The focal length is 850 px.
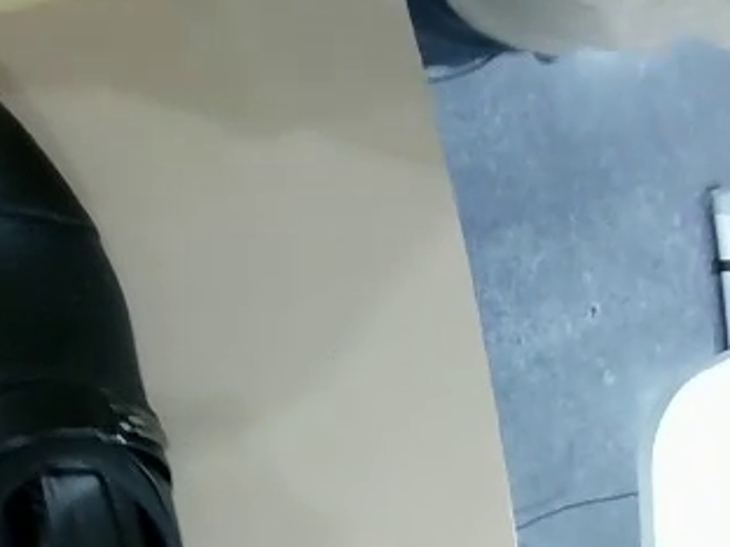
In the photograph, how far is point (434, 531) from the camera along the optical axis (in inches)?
17.30

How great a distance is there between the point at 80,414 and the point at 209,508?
0.128 meters

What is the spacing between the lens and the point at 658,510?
508 millimetres

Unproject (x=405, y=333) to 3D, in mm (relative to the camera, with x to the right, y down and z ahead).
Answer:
(21, 30, 428)

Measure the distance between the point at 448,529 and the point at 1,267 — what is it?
0.272 metres

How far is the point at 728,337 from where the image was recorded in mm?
1695

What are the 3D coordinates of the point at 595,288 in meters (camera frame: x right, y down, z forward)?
(0.440, 0.025, 1.580)

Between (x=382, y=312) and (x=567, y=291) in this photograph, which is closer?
(x=382, y=312)

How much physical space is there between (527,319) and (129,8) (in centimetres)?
123.8

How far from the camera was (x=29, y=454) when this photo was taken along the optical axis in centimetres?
26.3

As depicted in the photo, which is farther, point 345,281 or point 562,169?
point 562,169

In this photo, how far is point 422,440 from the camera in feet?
1.424

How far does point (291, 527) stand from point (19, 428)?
17.8cm

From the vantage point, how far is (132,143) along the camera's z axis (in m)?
0.371

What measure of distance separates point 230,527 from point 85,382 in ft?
0.435

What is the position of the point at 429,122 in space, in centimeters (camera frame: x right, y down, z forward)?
(3.4, -7.7, 43.0)

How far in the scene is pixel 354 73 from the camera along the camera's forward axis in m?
0.413

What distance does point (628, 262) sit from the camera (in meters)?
1.608

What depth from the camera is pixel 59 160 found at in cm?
35.8

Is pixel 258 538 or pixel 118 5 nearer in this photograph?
pixel 118 5

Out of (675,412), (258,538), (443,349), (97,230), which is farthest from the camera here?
(675,412)

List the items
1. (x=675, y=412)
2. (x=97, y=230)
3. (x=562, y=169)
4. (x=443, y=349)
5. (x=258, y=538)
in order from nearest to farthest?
(x=97, y=230) → (x=258, y=538) → (x=443, y=349) → (x=675, y=412) → (x=562, y=169)

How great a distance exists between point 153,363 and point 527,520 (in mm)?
1299
